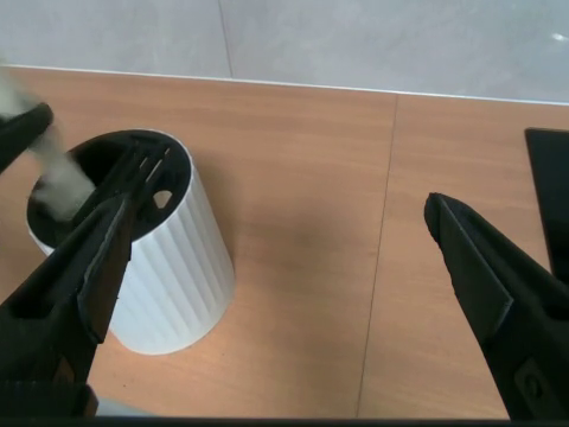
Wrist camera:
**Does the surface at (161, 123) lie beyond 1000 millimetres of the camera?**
no

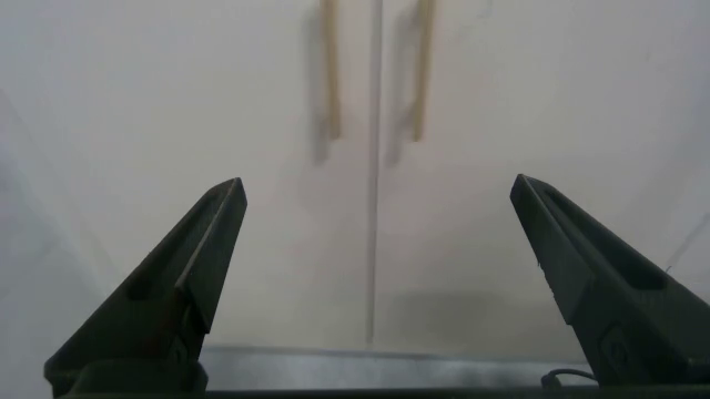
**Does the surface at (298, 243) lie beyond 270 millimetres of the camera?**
yes

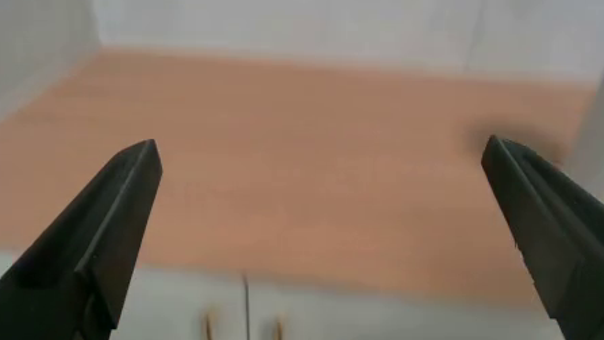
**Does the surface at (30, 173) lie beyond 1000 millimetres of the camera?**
no

